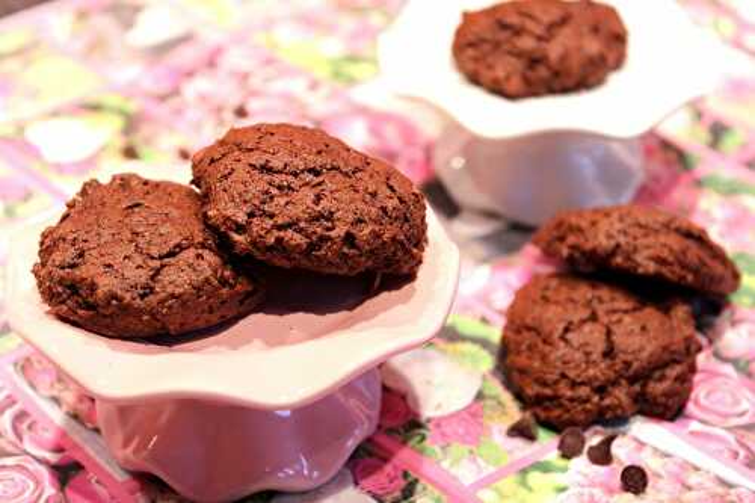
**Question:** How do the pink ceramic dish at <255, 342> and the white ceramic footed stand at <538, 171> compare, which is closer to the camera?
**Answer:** pink ceramic dish

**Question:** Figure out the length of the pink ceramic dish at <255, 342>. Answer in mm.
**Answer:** 108

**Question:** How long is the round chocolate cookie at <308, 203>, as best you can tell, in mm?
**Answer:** 65

